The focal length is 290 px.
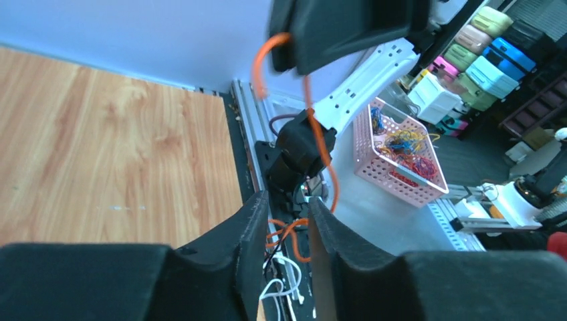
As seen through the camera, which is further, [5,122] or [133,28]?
[133,28]

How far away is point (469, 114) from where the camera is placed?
10.691ft

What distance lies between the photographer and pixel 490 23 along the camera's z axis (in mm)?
2612

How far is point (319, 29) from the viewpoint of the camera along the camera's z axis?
7.9cm

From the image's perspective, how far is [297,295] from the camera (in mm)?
405

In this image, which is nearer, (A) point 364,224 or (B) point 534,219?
(A) point 364,224

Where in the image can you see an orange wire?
[255,70]

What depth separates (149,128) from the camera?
0.480 m

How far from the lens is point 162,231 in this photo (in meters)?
0.375

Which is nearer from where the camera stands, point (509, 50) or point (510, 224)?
point (510, 224)

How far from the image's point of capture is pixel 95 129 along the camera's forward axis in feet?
1.416

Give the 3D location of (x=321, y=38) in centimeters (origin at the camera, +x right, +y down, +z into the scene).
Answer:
(0.9, -3.5, 8.1)

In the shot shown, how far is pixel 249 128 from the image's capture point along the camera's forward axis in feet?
1.987

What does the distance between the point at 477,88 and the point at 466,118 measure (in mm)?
348

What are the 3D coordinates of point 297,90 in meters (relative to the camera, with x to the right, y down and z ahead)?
(0.023, -0.199, 0.789)

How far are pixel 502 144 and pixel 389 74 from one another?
3.950m

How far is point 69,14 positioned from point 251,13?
1.095ft

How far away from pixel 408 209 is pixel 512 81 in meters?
3.210
